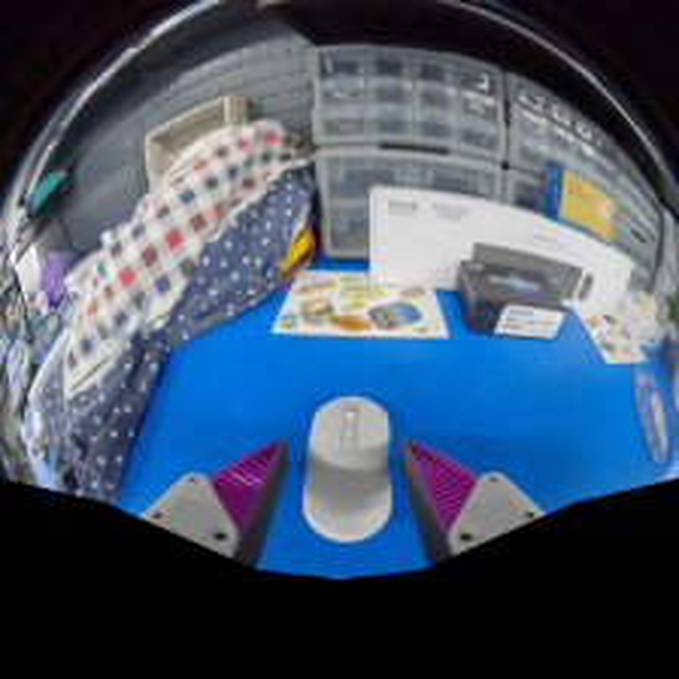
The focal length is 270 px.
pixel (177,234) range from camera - 25 centimetres
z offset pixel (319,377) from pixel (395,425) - 4 centimetres
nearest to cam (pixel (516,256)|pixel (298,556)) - Pixel (298,556)
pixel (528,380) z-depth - 24 centimetres
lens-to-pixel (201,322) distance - 31 centimetres
